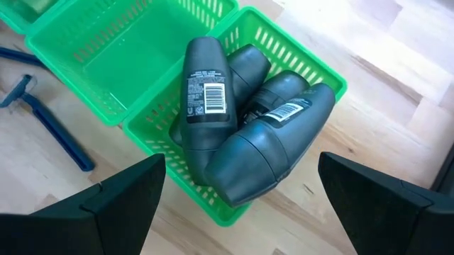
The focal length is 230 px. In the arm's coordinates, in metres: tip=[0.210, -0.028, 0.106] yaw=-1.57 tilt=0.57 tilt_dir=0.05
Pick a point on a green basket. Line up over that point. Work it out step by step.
Green basket: at (250, 28)
Where the gripper would land: (246, 168)
Offset right in the image ≈ 0.008 m
Offset up in the image ≈ 0.130 m
Image right, in the arm's axes = (cos(yaw), sin(yaw)) = (cos(-1.57), sin(-1.57)) = (0.001, -1.000)
Image up, in the arm's axes = (-sin(yaw), cos(yaw)) = (1.000, 0.001)
Move = offset right × image right + offset up × image up = 0.008 × (0.001, -1.000) + 0.130 × (1.000, 0.001) = (0.130, -0.008) m
Goal = tip + move = (0.210, -0.028) + (0.130, -0.008) = (0.340, -0.036) m
Distance to move = √(0.130² + (-0.008)²) = 0.130 m
Already lined up (within 0.02 m)? 0.130 ≥ 0.02, so no
